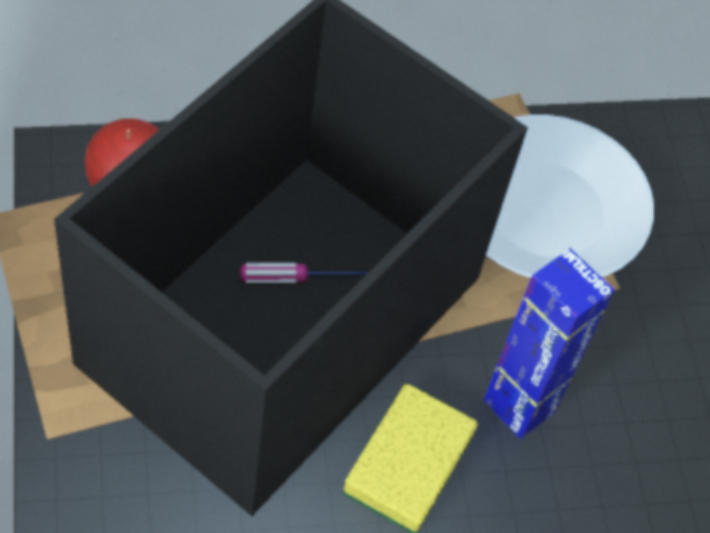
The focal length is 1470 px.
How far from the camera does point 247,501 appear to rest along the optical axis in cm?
114.6

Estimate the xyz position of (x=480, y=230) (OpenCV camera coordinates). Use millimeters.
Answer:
(101, -29, 1196)

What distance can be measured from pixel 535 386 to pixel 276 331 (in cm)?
23.0

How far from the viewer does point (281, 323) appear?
1.254 metres

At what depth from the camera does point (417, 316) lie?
3.939ft

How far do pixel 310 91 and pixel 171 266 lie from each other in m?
0.191

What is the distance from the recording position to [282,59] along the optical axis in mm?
1165

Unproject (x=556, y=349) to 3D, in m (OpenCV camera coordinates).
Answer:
(0.148, 0.061, 1.099)

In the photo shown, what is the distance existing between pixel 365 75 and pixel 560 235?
0.253 metres

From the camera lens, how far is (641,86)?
232.5 cm

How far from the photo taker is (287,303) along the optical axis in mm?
1265

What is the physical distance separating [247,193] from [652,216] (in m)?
0.360

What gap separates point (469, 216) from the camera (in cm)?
113.5

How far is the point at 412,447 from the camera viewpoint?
1181 millimetres

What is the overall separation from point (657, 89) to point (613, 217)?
3.405ft

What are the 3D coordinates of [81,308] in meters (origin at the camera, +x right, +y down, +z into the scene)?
(-0.208, 0.032, 1.113)

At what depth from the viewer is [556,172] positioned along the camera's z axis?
1366mm
